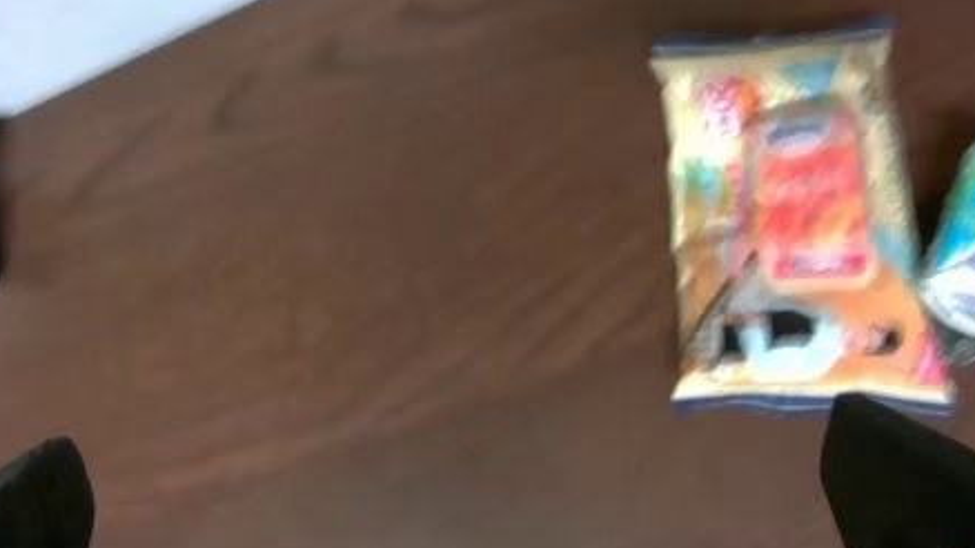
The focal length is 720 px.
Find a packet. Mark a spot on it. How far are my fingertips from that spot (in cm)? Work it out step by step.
Where the fingertips would meet: pixel (430, 477), depth ≈ 9.5 cm
Packet: pixel (806, 328), depth ≈ 35.8 cm
Ahead = object depth - fingertip depth = 35.8 - 9.5 = 26.3 cm
Right of the fingertips ≈ 18.7 cm
Down from the fingertips ≈ 2.3 cm
Total distance = sqrt(ahead^2 + right^2 + down^2) = sqrt(26.3^2 + 18.7^2 + 2.3^2) = 32.4 cm
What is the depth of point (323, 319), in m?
0.482
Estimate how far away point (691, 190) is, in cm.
42.4
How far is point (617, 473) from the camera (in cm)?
40.6
